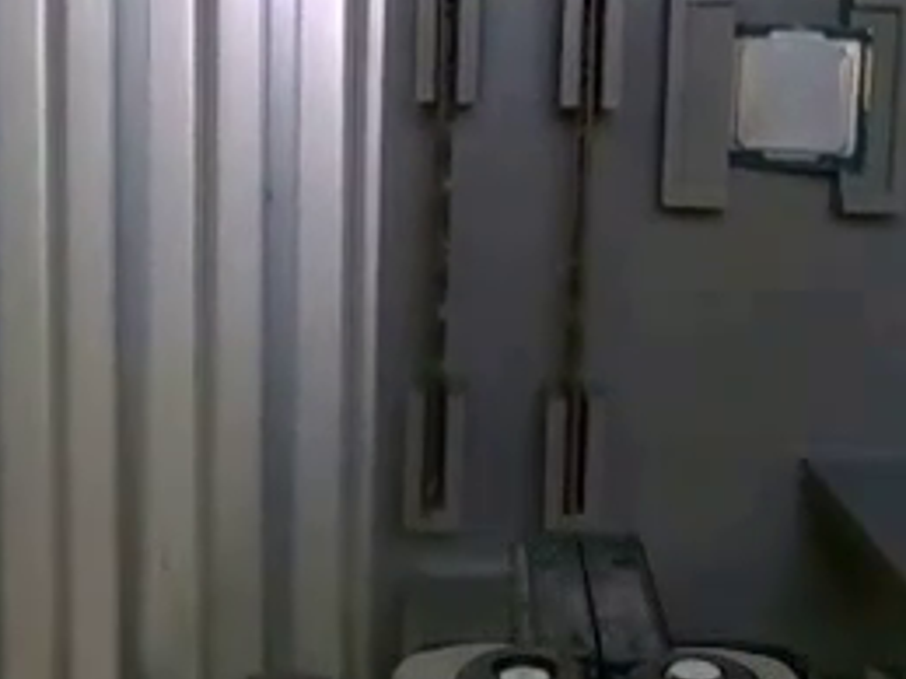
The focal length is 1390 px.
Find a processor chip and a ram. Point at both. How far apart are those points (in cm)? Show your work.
Processor chip: pixel (795, 92), depth ≈ 35.7 cm
Ram: pixel (575, 246), depth ≈ 36.6 cm
Offset across the image ≈ 6.9 cm
Depth offset = 36.6 - 35.7 = 0.9 cm
Straight-line distance = √(offset across the image² + depth offset²) = √(6.9² + 0.9²) = 7.0 cm
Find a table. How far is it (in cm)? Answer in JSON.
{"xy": [54, 215], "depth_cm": 37.3}
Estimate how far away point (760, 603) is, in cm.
38.0
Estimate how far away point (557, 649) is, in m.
0.121
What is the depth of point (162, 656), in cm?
38.5
